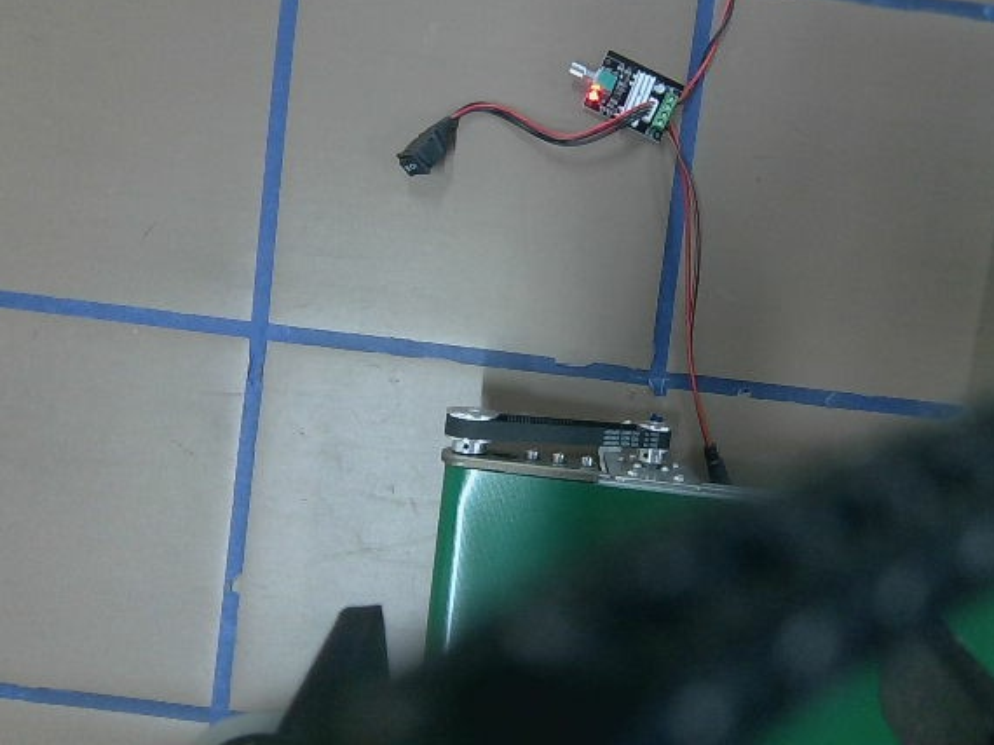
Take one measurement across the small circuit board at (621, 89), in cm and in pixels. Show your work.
Actual size ≈ 5.4 cm
Edge pixels: (587, 73), (671, 114)
Size in the image = √((671 - 587)² + (114 - 73)²) = 93 px
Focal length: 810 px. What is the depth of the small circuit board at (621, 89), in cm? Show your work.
Depth = focal length · actual size / size in the image = 810 · 5.4 / 93 = 47.0 cm
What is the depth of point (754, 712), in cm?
12.5
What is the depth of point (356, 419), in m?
0.48
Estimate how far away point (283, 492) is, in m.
0.48
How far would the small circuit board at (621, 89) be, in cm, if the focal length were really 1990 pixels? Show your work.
Depth = focal length · actual size / size in the image = 1990 · 5.4 / 93 = 115.5 cm
